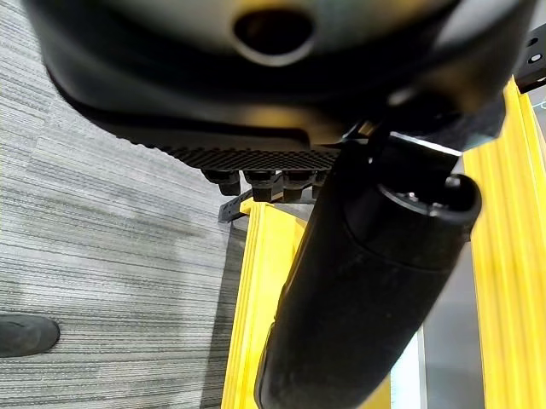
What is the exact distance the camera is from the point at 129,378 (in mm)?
505

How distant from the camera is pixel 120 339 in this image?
1.670 feet

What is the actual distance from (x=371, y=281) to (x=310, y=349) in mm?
34

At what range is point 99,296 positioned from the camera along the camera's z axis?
0.501 m

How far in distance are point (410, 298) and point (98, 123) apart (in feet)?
0.287

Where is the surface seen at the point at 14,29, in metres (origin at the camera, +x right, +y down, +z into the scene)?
(-0.544, -0.371, 0.495)

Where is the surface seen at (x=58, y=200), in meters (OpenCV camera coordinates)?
(-0.435, -0.026, 0.493)

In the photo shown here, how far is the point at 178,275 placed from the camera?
0.591m

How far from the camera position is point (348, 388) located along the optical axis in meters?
0.087

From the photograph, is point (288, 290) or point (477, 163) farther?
point (477, 163)

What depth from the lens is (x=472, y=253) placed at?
0.785 feet

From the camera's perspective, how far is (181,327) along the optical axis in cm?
57.5

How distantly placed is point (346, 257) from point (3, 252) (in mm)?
618

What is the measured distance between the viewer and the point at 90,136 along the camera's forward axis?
0.546 meters

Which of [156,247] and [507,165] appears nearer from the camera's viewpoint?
[507,165]

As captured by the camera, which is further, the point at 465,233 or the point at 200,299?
the point at 200,299

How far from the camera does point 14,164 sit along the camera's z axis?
461 mm

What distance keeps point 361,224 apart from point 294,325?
0.143 ft

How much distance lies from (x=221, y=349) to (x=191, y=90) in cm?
68.0

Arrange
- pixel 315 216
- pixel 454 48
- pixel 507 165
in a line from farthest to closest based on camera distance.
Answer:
pixel 507 165, pixel 315 216, pixel 454 48

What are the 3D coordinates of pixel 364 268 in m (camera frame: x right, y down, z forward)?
(0.021, 0.014, 0.067)

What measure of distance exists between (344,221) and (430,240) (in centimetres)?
2.0

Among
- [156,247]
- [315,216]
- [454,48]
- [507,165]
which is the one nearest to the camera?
[454,48]
